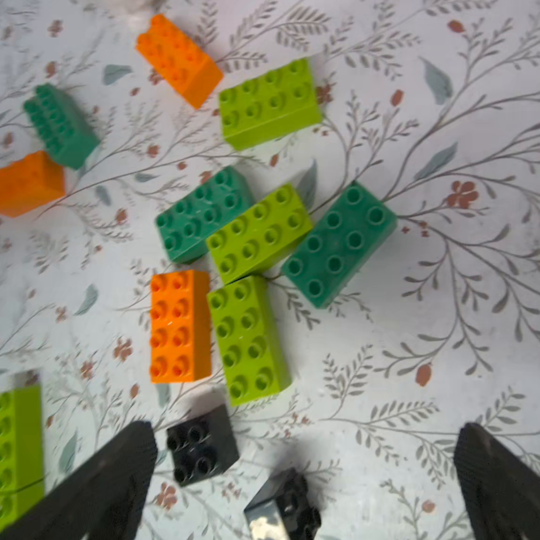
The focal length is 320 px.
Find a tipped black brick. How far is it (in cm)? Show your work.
Pixel: (287, 505)
Edges: (249, 530), (314, 504)
Size in pixels = sqrt((314 - 249)^2 + (530 - 504)^2) = 70 px
Physical size: about 3.7 cm
Depth = focal length * physical size / size in pixels = 320 * 3.7 / 70 = 16.9 cm
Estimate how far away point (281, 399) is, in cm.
19.4
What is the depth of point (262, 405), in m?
0.197
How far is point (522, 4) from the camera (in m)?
0.183
